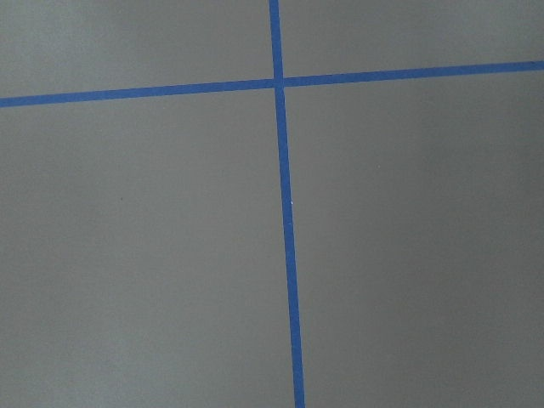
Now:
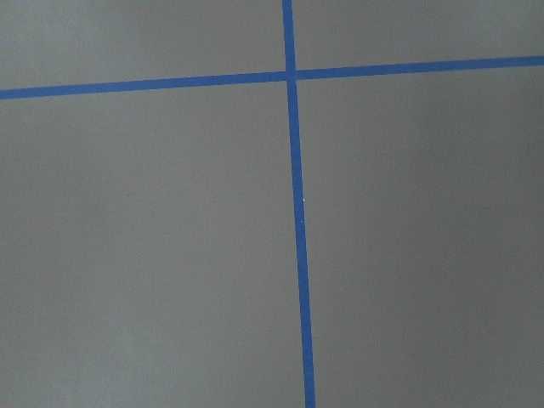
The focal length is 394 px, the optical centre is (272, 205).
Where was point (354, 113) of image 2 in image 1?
[340, 118]
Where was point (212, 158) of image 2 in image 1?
[202, 163]
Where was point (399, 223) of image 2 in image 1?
[384, 224]
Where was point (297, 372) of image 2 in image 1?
[286, 371]
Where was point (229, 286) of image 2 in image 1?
[219, 287]
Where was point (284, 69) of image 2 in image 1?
[272, 76]
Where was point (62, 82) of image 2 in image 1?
[57, 90]
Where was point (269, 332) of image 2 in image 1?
[259, 332]
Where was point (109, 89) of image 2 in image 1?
[102, 97]
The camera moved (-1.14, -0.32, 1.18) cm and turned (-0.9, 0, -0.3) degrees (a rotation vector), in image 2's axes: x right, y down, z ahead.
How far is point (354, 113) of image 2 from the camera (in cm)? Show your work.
Match in image 1: (340, 118)
Lens distortion: small
With the camera's turn undone = (340, 118) rotated by (0.9, 0, 0.3) degrees = (341, 112)
Parallax in x = 341 - 354 = -13 px
Pixels from centre = 341 - 272 = 69 px
Depth = (focal length × move right - pixels from centre × move ahead) / parallax = (394 × (-1.14) - 69 × 1.18) / (-13) = (-449.16 - 81.42) / (-13) = -530.58 / (-13) = 40.8 cm
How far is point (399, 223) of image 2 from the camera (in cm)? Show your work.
Match in image 1: (384, 224)
Lens distortion: small
With the camera's turn undone = (384, 224) rotated by (0.9, 0, 0.3) degrees = (384, 218)
Parallax in x = 384 - 399 = -15 px
Pixels from centre = 384 - 272 = 112 px
Depth = (focal length × move right - pixels from centre × move ahead) / parallax = (394 × (-1.14) - 112 × 1.18) / (-15) = (-449.16 - 132.16) / (-15) = -581.32 / (-15) = 38.8 cm
